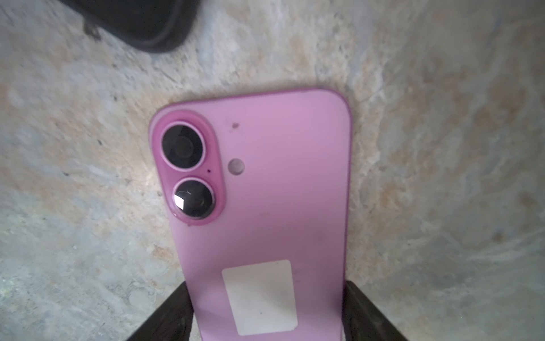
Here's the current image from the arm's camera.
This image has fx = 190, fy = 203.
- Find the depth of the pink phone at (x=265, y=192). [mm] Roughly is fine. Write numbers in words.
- seventy millimetres
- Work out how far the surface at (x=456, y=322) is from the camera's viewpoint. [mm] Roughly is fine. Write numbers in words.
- one hundred one millimetres
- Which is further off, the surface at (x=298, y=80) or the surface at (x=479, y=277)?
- the surface at (x=479, y=277)
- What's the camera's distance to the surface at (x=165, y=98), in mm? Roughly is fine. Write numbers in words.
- seventy millimetres
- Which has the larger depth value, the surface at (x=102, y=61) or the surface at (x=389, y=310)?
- the surface at (x=389, y=310)
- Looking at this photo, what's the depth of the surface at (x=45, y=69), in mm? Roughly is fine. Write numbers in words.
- sixty-seven millimetres
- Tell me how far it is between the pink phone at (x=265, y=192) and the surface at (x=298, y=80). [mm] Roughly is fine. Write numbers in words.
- thirty-nine millimetres
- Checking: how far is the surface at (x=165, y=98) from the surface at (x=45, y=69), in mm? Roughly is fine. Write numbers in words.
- forty-two millimetres
